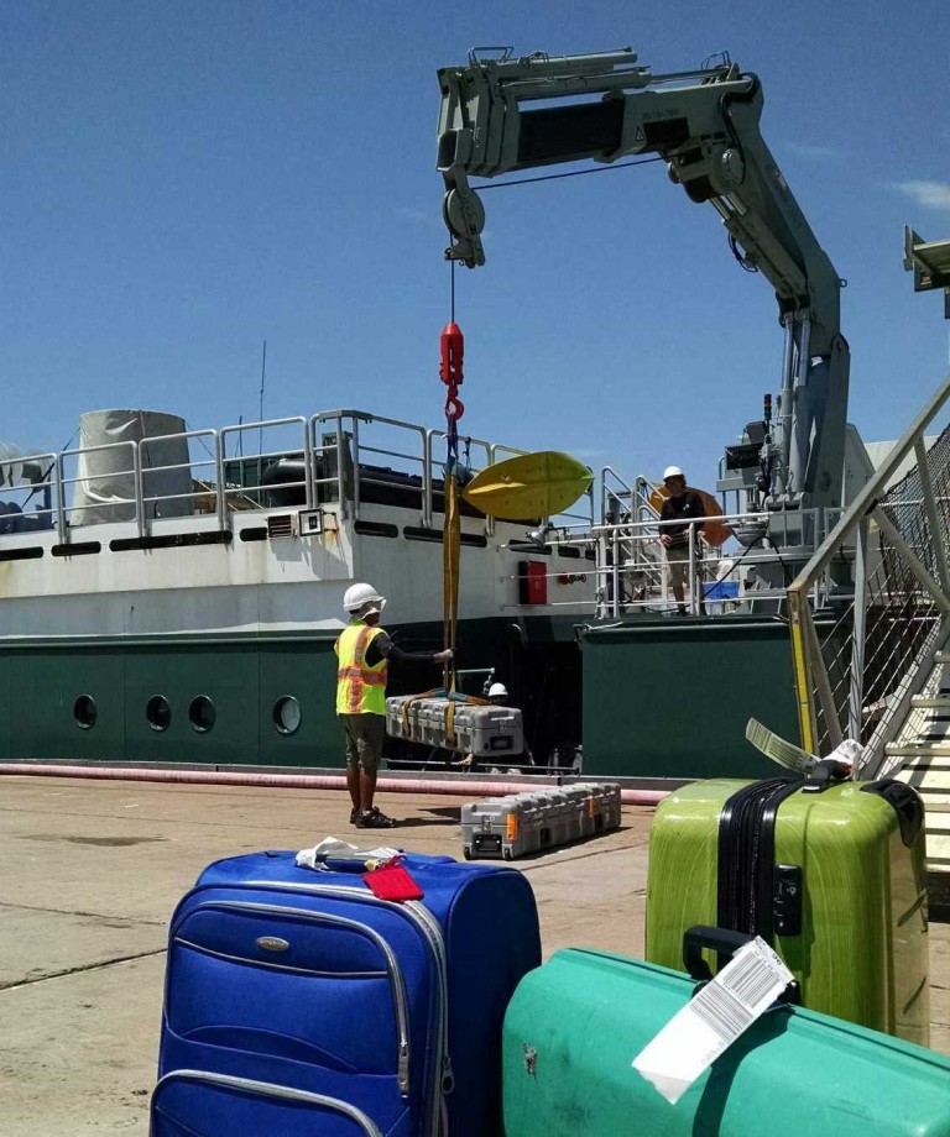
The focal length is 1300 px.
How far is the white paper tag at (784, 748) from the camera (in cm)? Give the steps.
Endpoints: (745, 726), (813, 767)
True size ≈ 22.7 cm
Apparent size = √((813 - 745)² + (767 - 726)²) = 79 px
Depth = focal length · true size / apparent size = 1300 · 22.7 / 79 = 373.5 cm
